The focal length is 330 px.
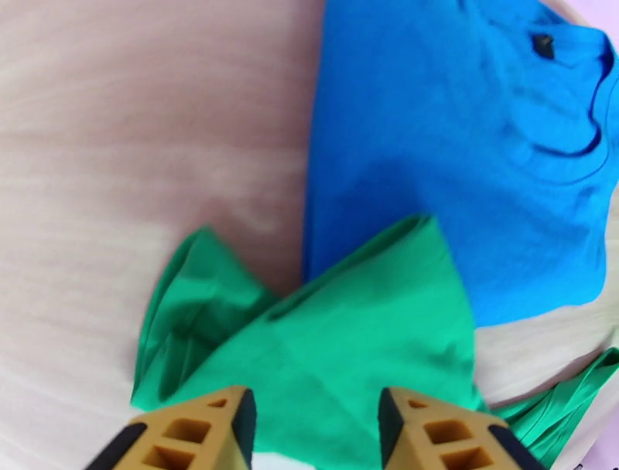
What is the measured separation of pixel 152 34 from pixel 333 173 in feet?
0.34

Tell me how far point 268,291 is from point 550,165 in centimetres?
15.6

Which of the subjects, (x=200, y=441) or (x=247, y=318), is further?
(x=247, y=318)

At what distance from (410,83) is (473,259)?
0.264ft

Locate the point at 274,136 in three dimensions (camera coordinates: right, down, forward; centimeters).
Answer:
(-1.6, -4.3, 12.8)

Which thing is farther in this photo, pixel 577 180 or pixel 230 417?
pixel 577 180

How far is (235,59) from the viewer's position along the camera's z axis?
0.12 metres

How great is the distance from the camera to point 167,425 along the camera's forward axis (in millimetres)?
63

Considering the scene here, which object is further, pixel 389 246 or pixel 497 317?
pixel 497 317

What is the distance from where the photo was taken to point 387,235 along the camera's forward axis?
0.12 meters

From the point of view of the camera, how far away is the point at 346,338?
12.3 centimetres

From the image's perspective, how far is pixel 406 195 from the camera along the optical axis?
0.12 meters

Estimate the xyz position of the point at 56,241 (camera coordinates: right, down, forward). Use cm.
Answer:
(-12.4, 0.0, 11.7)

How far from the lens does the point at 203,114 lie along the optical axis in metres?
0.12

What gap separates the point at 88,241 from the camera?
0.12 meters

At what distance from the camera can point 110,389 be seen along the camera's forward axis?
0.450ft

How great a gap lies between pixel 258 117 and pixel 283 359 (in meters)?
0.10
